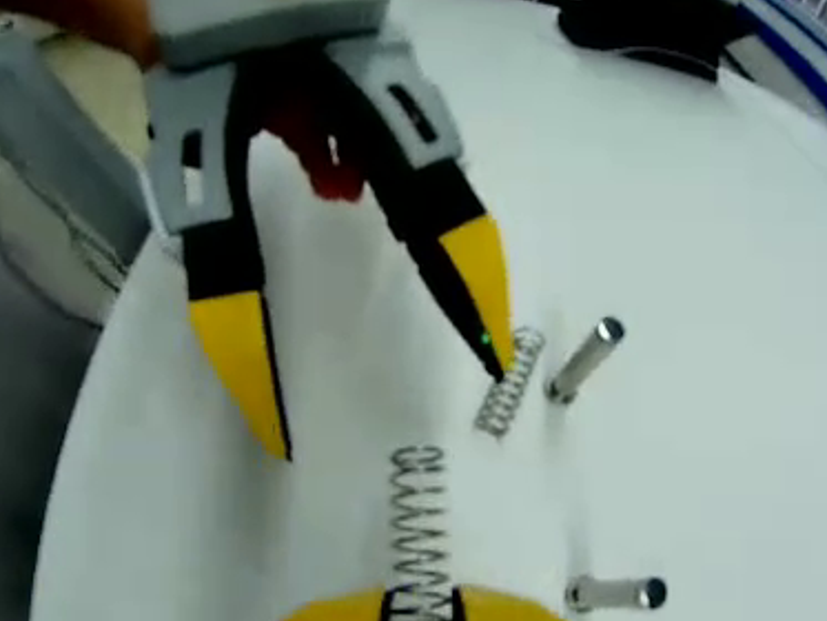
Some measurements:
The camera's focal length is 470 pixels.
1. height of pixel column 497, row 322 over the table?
3.0 inches
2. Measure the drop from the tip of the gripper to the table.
2.1 inches
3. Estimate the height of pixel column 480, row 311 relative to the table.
3.2 inches
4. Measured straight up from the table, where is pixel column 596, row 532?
0.0 inches
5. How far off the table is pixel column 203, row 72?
4.9 inches
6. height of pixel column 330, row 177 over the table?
2.7 inches
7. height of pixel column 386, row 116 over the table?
4.3 inches
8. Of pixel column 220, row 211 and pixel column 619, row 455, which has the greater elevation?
pixel column 220, row 211
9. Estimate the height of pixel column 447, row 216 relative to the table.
3.7 inches
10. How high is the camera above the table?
7.6 inches
